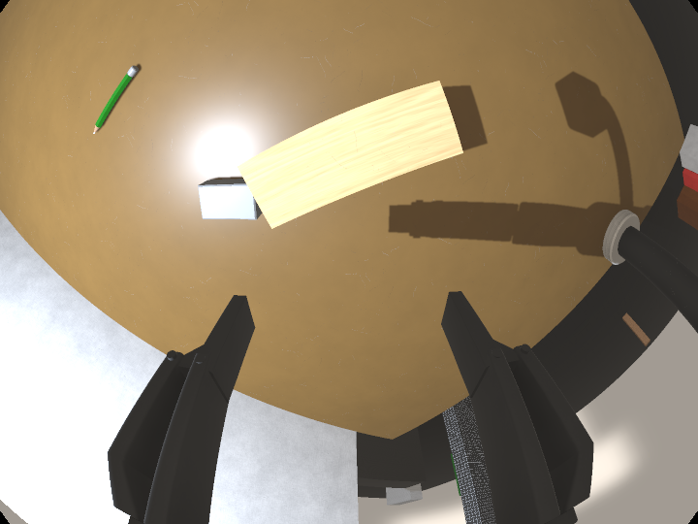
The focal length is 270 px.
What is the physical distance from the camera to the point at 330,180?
180 millimetres

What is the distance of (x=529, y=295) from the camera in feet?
1.052

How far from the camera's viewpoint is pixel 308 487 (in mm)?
472

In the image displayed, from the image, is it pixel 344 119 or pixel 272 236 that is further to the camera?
pixel 272 236

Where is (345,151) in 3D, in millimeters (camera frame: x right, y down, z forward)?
(-2, -74, 170)

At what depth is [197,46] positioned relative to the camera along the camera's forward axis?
16.7 centimetres

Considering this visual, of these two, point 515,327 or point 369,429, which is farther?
point 369,429

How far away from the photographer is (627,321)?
132.1cm

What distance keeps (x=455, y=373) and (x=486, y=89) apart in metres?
0.413

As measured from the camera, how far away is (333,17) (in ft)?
0.540

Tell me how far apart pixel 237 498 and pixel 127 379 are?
34.7 cm

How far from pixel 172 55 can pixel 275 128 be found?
147 millimetres

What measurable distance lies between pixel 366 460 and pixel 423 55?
1585mm

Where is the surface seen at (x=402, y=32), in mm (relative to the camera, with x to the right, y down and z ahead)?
(48, -203, 171)

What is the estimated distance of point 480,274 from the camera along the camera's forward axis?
0.300m

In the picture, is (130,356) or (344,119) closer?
(344,119)

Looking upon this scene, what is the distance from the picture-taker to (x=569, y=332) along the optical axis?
139.4 centimetres
